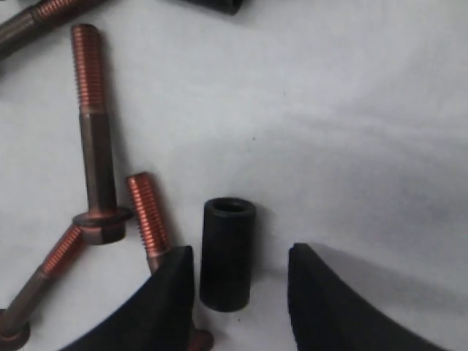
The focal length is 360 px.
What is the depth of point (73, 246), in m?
0.128
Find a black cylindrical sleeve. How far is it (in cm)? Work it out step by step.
Pixel: (227, 252)
Edges: (224, 312), (230, 198)
Size in the image = √((230 − 224)² + (312 − 198)²) = 114 px
Real size ≈ 3.6 cm
Depth = focal length × real size / size in the image = 360 × 3.6 / 114 = 11.4 cm
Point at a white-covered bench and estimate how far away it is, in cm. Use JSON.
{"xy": [351, 110], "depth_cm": 10.8}
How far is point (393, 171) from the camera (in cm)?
10.9
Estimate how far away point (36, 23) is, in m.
0.114
